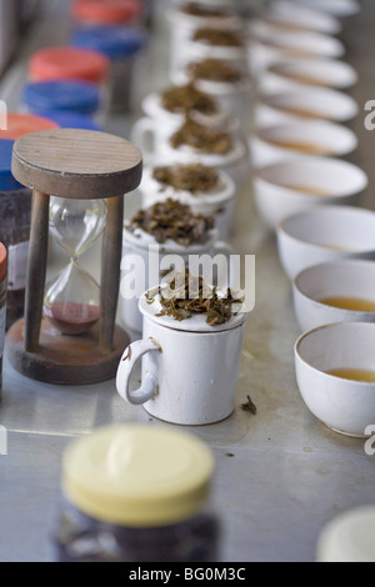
**If you measured from the camera, how much farther would the small white container seen at (184,367) be than the jar with yellow lid seen at (136,497)?**
The gap is 262 millimetres.

**Is it the case that the pile of tea leaves seen at (196,300) lies farther from the camera than the tea tasting bowl seen at (305,186)? Yes or no?**
no

**What depth does the camera see the jar with red lid seen at (73,69) at?**
I'd estimate 1514 millimetres.

**what depth is the spot at (298,101) at**
It's roughly 1645 millimetres from the lens.

**Please estimate how far the tea tasting bowl seen at (305,186) lies from the small white container seen at (184,367).**
436 millimetres or so.

**Would you say the spot at (58,13) is behind the hourglass seen at (74,224), depth-wise, from the camera's view? Yes or no?**
yes

